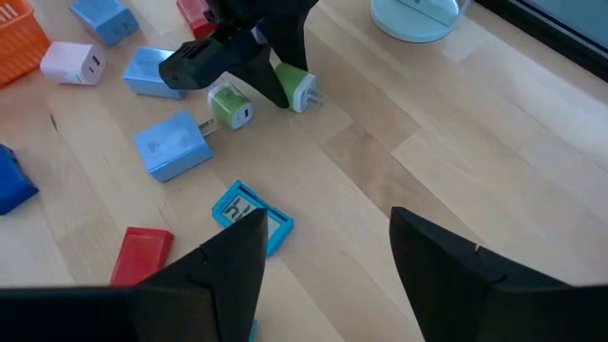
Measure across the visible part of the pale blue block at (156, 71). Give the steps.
True span ≈ 4.8 cm
Edges: (153, 95), (159, 49)
Span in the image = √((159 - 153)² + (95 - 49)²) = 46 px
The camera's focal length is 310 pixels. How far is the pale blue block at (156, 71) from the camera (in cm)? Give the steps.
Depth = focal length · true span / span in the image = 310 · 4.8 / 46 = 32.3 cm
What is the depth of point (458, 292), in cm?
6.7
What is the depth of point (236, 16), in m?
0.24
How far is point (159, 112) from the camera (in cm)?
32.0
